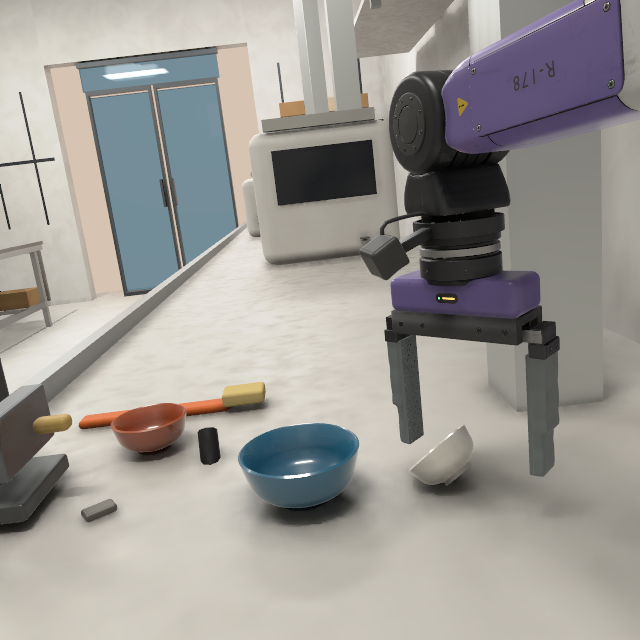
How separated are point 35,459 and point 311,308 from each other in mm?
813

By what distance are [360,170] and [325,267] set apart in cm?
38.8

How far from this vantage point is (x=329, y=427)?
1.882ft

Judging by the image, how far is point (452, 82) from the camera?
1.267 feet

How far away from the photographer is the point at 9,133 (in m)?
7.37

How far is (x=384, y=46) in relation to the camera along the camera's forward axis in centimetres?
513.2

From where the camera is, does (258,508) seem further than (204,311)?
No

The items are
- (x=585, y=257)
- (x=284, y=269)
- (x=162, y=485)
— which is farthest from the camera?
(x=284, y=269)

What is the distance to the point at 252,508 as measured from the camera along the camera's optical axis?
534 mm

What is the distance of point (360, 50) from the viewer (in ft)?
16.99

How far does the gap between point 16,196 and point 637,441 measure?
8299 mm

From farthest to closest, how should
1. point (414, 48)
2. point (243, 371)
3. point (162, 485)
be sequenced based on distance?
point (414, 48) → point (243, 371) → point (162, 485)

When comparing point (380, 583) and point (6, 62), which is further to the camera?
point (6, 62)

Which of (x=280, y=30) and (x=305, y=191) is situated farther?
(x=280, y=30)

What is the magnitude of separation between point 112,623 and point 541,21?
460 millimetres

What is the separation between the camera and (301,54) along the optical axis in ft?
18.08

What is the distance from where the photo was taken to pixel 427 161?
42.2 centimetres

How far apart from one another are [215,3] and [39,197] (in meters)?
3.27

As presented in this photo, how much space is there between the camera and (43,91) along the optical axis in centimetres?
728.0

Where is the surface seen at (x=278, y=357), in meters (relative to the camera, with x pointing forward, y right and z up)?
(1.004, -0.071, -0.064)

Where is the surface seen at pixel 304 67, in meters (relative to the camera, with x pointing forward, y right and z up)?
(5.537, -0.145, 2.370)

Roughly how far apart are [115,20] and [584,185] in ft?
25.90

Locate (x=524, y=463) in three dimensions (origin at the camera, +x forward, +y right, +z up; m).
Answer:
(0.556, 0.193, -0.135)
